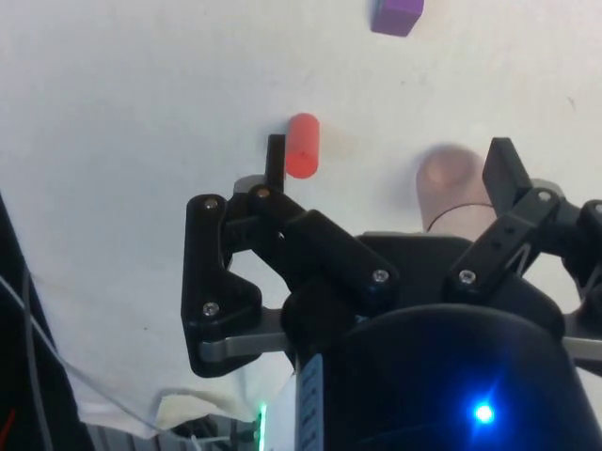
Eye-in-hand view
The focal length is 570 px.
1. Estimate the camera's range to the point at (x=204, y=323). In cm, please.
14.2 centimetres
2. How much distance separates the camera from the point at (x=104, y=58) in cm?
47.8 centimetres
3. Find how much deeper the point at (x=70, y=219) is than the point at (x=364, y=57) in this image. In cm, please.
11.9 centimetres
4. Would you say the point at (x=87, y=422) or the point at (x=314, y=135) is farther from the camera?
The point at (x=87, y=422)
